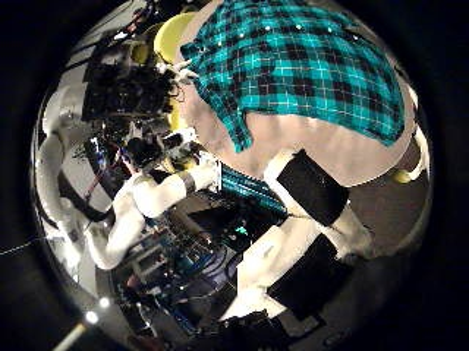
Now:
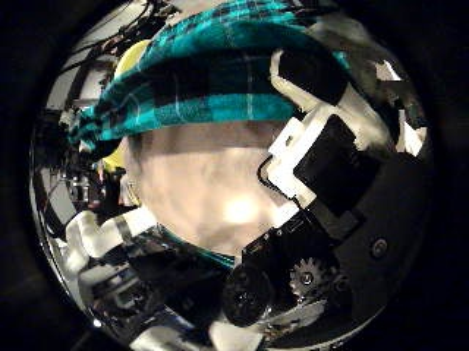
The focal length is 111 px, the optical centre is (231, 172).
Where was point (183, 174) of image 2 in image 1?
[291, 121]
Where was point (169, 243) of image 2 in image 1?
[226, 198]
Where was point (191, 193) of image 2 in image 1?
[295, 136]
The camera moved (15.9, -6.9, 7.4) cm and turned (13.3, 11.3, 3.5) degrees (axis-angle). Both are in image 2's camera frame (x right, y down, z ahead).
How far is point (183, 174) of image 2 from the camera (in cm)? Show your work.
In image 1: (291, 121)
Lens distortion: too large to triangulate
Depth ≈ 17.8 cm
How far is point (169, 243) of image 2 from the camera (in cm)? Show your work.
In image 1: (226, 198)
Lens distortion: too large to triangulate
Depth ≈ 38.8 cm
